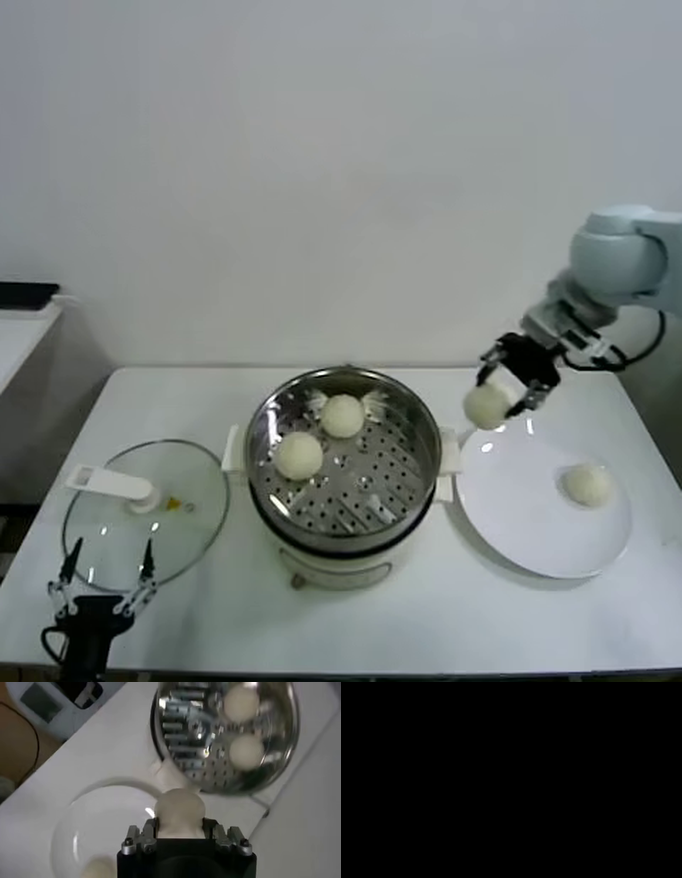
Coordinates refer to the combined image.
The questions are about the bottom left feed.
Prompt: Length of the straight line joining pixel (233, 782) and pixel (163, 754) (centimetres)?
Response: 18.4 cm

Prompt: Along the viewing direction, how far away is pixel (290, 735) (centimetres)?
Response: 36.1 cm

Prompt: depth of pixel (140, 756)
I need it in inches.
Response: 19.3 in

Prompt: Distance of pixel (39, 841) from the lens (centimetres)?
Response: 42.8 cm

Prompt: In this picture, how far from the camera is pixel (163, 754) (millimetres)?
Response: 312 mm

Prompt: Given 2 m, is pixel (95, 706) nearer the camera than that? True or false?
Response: true

